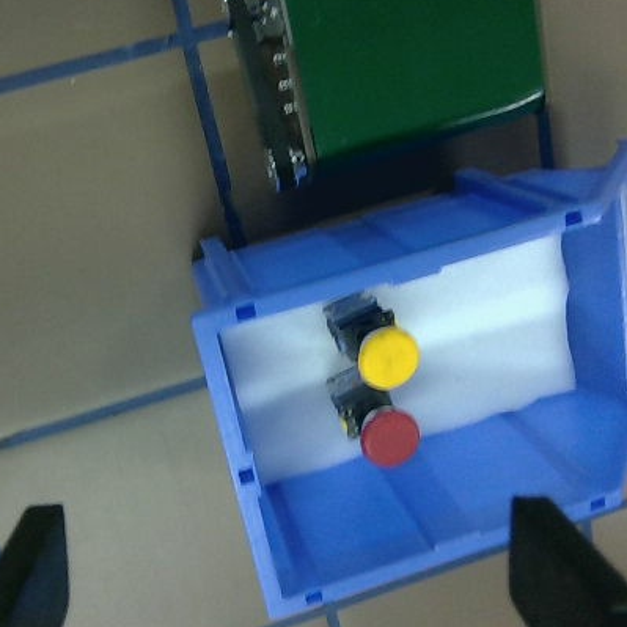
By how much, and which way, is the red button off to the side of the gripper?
96 mm to the right
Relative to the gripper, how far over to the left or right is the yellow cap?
90 mm to the right
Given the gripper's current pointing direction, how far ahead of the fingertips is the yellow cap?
about 311 mm
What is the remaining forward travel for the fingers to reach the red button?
about 323 mm
